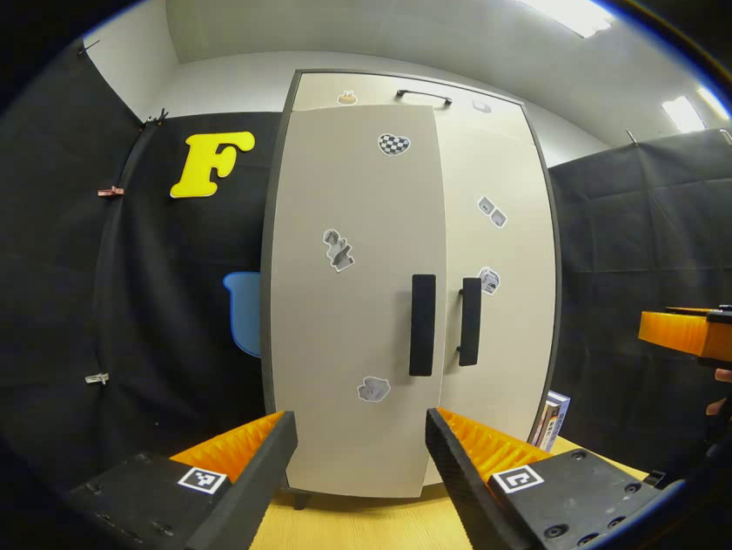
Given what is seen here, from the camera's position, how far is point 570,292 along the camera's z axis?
3.848 ft

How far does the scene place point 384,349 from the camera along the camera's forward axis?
1.186 ft

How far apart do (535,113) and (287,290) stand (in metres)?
2.557

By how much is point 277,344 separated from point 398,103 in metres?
0.587

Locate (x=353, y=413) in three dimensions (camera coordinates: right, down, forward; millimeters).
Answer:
(-17, 232, 365)

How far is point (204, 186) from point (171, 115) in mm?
576

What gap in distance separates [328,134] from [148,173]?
0.895 metres

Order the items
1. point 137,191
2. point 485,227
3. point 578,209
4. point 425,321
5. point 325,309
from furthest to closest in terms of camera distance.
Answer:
point 578,209 > point 137,191 > point 485,227 > point 325,309 > point 425,321

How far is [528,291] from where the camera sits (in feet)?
1.575

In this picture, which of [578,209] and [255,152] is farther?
[578,209]

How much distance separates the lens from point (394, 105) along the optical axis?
1.271 ft

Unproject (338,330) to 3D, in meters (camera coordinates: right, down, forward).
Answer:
(-0.039, 0.088, 0.379)

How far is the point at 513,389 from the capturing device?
462 mm

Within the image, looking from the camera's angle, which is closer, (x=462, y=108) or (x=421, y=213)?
(x=421, y=213)

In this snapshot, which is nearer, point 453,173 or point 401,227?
point 401,227

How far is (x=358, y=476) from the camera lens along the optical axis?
35.8 centimetres

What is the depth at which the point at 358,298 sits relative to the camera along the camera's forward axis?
0.375 metres

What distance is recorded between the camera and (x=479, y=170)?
48.2 cm

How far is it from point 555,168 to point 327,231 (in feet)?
5.565

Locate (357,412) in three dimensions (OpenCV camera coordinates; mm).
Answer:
(-12, 229, 364)

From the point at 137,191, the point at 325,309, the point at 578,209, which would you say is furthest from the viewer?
the point at 578,209

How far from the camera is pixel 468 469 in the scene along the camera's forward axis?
0.076 metres

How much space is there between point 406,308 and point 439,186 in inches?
7.76
